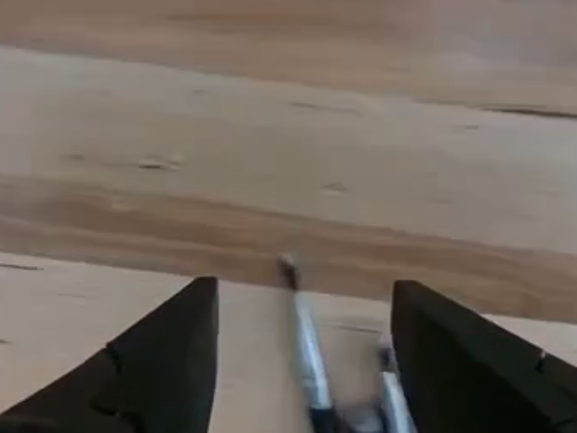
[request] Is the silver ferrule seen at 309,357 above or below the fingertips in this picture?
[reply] The silver ferrule seen at 309,357 appears below the fingertips in the picture.
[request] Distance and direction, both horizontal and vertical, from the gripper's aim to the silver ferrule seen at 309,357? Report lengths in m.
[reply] Go 0.004 metres right and 0.022 metres down.
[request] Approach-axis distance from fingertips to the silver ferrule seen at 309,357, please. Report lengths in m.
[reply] Roughly 0.015 metres.
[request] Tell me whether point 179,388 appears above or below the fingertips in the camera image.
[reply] In the camera image, point 179,388 is below the fingertips.
